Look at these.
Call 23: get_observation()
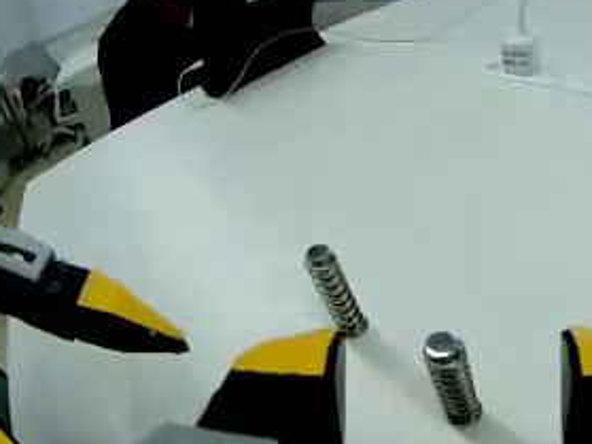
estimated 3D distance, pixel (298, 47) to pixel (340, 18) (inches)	131.8
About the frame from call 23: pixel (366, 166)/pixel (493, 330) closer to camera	pixel (493, 330)
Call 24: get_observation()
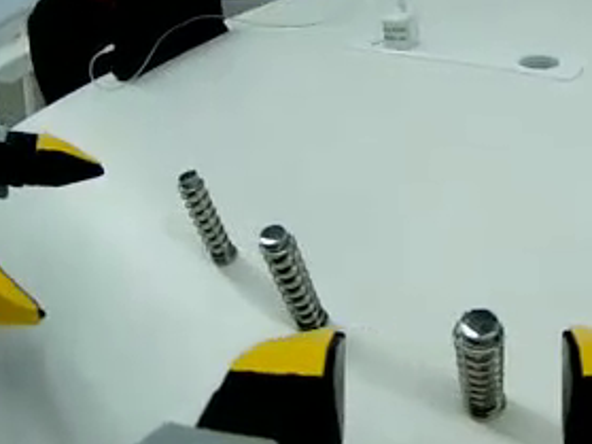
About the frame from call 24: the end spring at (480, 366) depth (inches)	4.9
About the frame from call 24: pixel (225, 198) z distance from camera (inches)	12.7
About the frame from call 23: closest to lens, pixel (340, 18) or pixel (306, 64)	pixel (306, 64)
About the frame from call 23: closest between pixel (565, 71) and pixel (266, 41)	pixel (565, 71)
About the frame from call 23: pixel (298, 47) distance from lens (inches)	28.7
